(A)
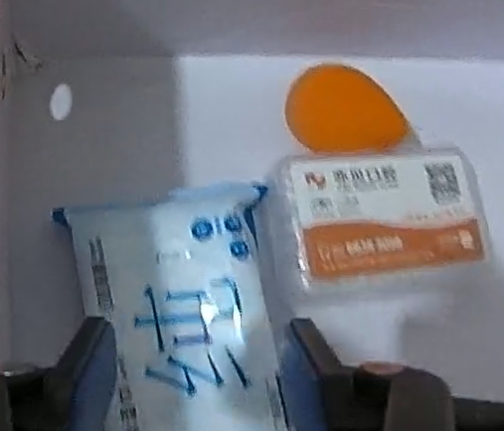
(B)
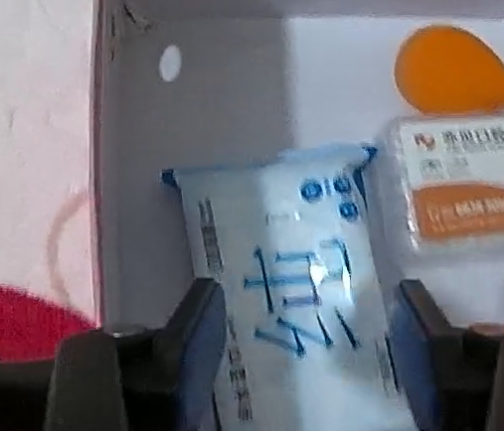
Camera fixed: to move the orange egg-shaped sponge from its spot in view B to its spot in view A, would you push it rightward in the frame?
no
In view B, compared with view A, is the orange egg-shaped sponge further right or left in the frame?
right
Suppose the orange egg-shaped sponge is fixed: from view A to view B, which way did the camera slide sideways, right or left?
left
